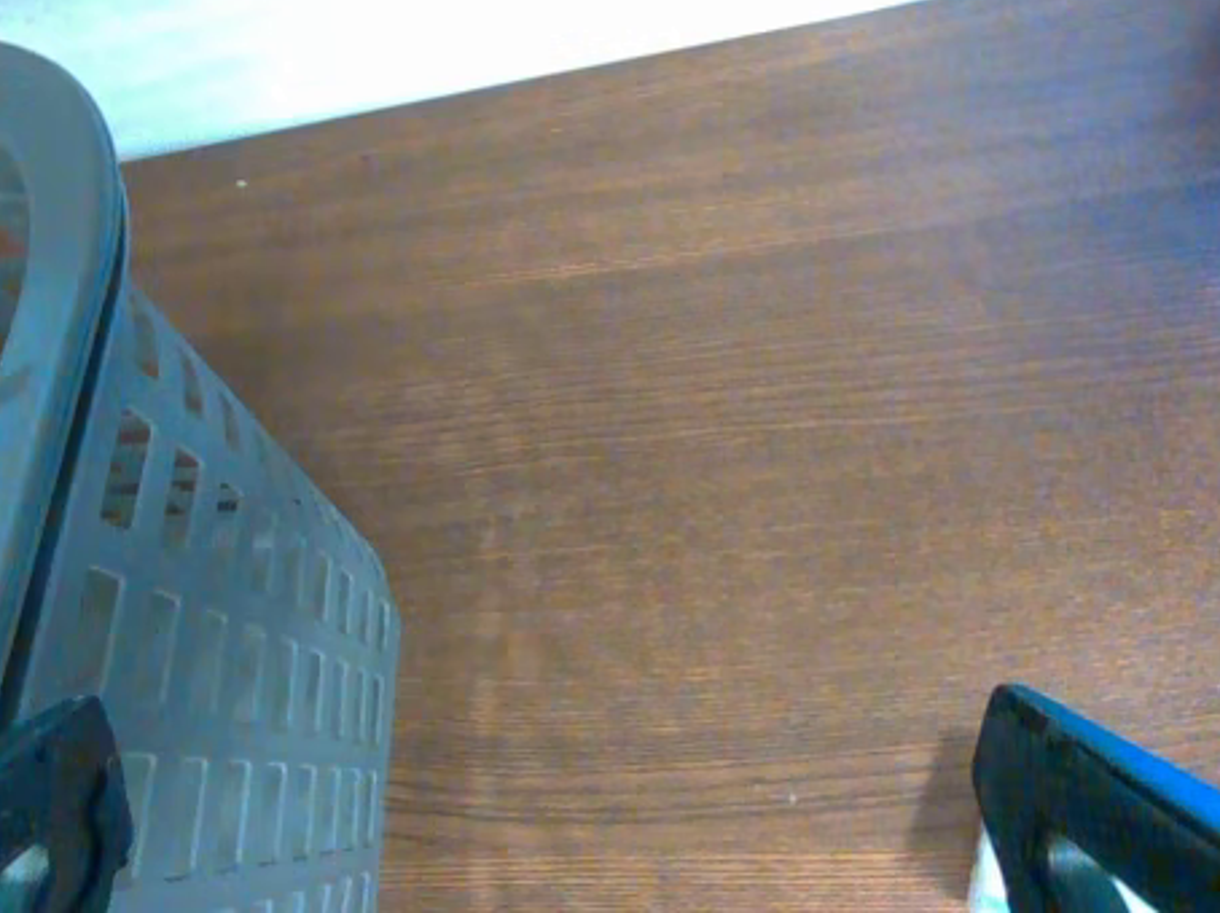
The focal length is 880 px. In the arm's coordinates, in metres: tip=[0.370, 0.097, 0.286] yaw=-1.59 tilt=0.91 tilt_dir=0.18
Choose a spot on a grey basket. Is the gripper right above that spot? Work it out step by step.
Grey basket: at (9, 527)
Spot straight below the gripper: (725, 805)
Offset right in the picture ~ -0.094 m
Offset up in the picture ~ 0.035 m
Picture right, in the arm's axes = (cos(yaw), sin(yaw)) = (cos(-1.59), sin(-1.59)) = (-0.019, -1.000)
Picture up, in the arm's axes = (-sin(yaw), cos(yaw)) = (1.000, -0.019)
Move = offset right * picture right + offset up * picture up = -0.094 * (-0.019, -1.000) + 0.035 * (1.000, -0.019) = (0.037, 0.093) m
New position = tip + move = (0.370, 0.097) + (0.037, 0.093) = (0.407, 0.190) m
Length of the move = sqrt(0.037**2 + 0.093**2) = 0.100 m
Lined up (within 0.02 m)? 0.100 >= 0.02, so no
